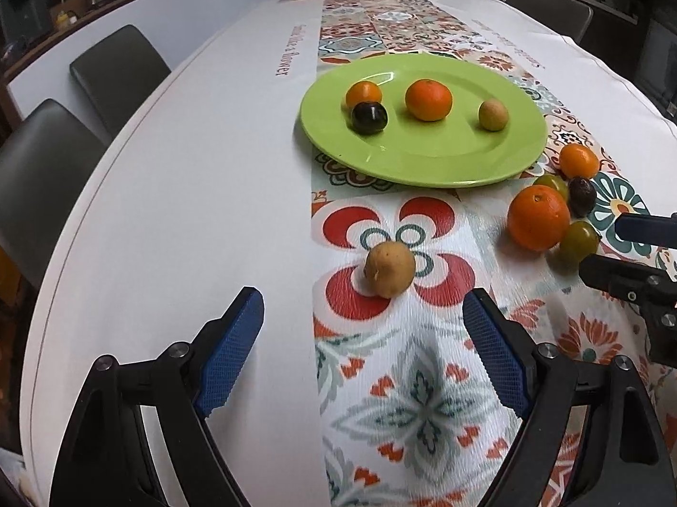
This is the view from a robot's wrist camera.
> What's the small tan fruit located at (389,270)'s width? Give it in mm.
Close to 26 millimeters.
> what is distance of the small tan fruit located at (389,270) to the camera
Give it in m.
0.137 meters or so.
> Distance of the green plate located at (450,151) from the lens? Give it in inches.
Somewhere near 8.4 inches.
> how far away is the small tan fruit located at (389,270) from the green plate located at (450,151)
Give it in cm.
approx 12.0 centimeters
